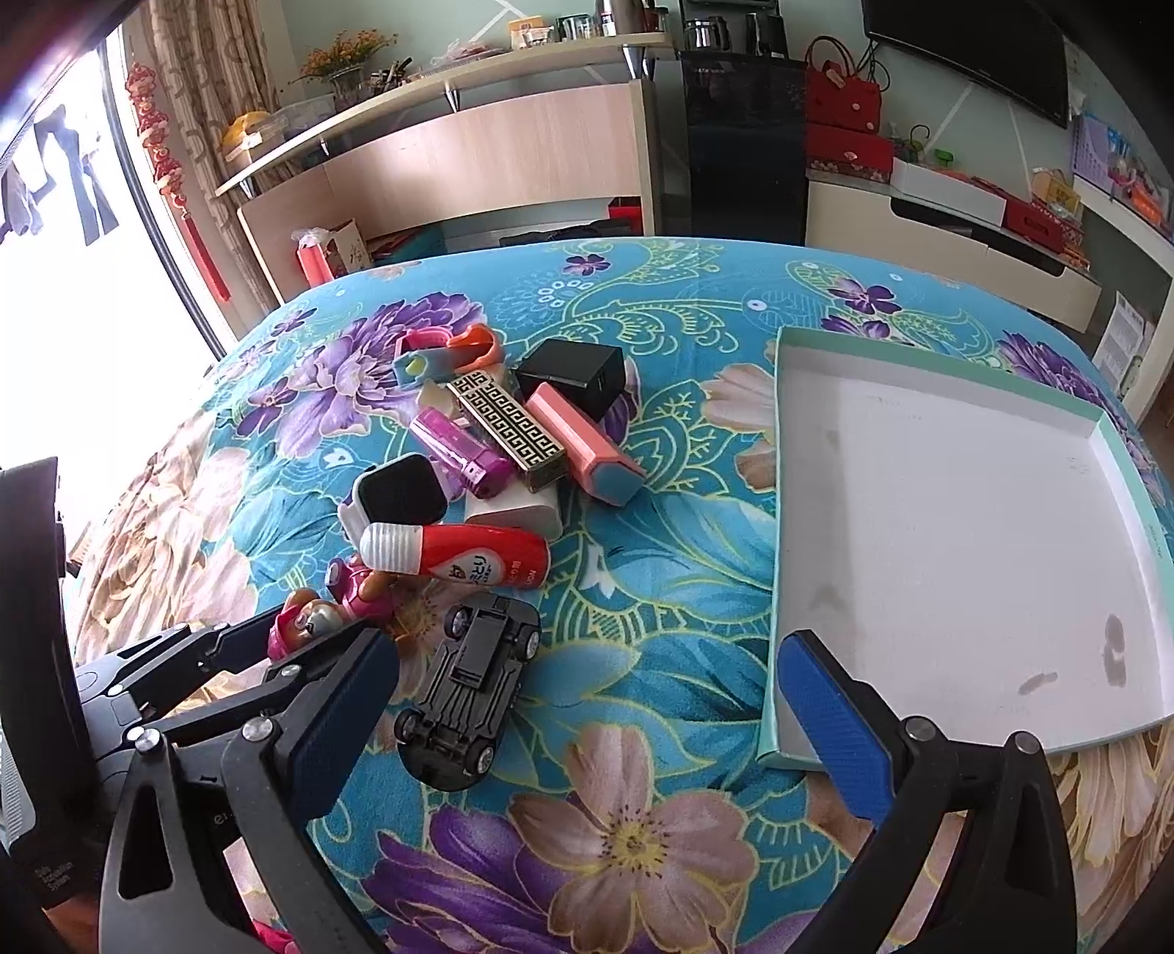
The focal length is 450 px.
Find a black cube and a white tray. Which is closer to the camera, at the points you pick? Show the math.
Black cube: at (573, 370), depth ≈ 23.8 cm
White tray: at (954, 529), depth ≈ 16.4 cm
Compare the depths: 16.4 < 23.8
Answer: white tray
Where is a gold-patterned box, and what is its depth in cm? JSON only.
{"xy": [509, 430], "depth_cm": 19.2}
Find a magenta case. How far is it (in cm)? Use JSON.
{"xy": [461, 452], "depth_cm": 19.3}
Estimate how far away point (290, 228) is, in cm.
106.4
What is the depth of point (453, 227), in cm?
150.1
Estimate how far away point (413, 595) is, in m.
0.191
